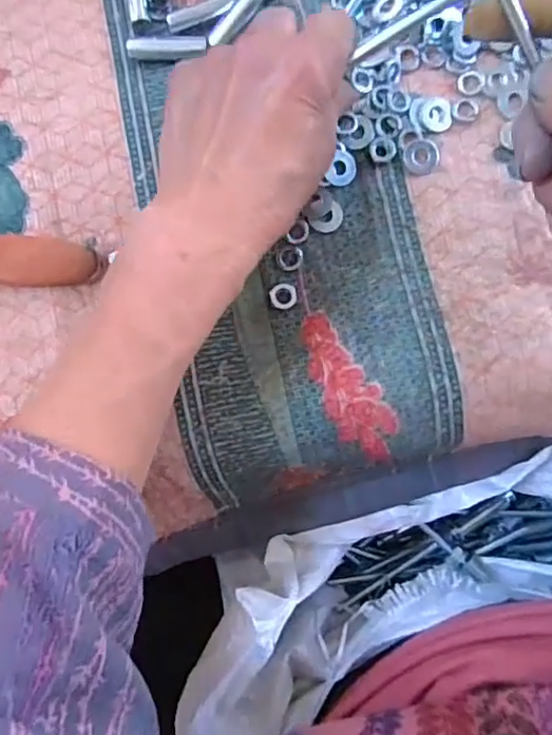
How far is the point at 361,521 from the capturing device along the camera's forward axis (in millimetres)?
364

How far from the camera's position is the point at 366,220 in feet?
1.052

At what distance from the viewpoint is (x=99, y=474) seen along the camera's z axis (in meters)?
0.239

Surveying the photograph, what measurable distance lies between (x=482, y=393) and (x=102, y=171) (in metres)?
0.228

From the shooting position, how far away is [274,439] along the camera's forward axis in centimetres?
31.2

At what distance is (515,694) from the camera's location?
0.294 metres

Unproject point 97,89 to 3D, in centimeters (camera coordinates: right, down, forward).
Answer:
(-9.7, -15.1, 32.1)

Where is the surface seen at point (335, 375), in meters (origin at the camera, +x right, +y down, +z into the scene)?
(0.030, 0.004, 0.308)

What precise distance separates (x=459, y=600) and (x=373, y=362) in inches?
7.37

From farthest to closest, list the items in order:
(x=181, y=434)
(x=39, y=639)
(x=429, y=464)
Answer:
(x=429, y=464) > (x=181, y=434) > (x=39, y=639)

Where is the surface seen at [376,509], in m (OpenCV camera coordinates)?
(0.059, 0.083, 0.366)

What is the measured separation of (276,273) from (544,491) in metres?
0.214

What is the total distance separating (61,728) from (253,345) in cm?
18.1

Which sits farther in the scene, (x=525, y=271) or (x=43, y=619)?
(x=525, y=271)

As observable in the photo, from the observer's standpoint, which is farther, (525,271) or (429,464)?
(429,464)

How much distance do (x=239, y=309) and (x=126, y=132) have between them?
0.374ft

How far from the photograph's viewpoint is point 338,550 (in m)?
0.349

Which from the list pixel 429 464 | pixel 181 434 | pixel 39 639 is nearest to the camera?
pixel 39 639

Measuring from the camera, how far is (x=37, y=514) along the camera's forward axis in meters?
0.228

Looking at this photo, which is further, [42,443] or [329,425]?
[329,425]

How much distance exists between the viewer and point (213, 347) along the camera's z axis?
1.039 feet

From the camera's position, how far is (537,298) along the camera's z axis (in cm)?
30.9

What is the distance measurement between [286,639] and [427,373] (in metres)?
0.178
